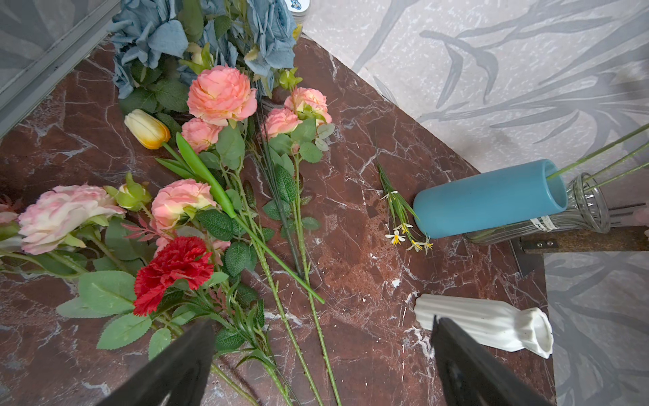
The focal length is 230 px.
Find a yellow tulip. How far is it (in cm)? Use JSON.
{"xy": [147, 127], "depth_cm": 26.0}
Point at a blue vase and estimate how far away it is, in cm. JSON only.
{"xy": [487, 198], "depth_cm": 35.7}
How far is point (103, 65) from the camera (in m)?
0.291
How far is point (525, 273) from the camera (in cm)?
63.2
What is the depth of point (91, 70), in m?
0.284
